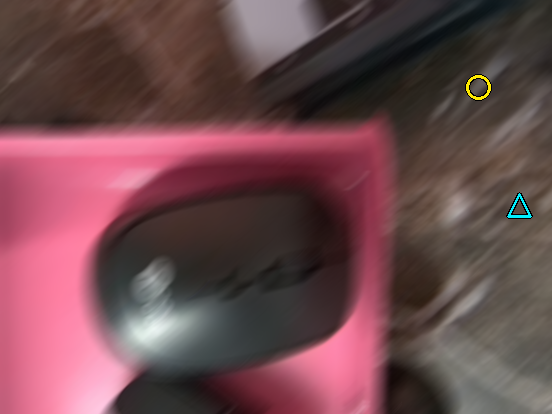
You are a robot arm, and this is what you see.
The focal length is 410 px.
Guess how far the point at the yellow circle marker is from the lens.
6.6 in.

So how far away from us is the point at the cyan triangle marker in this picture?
6.5 in.

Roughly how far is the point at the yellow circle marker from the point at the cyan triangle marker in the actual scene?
1.7 in.

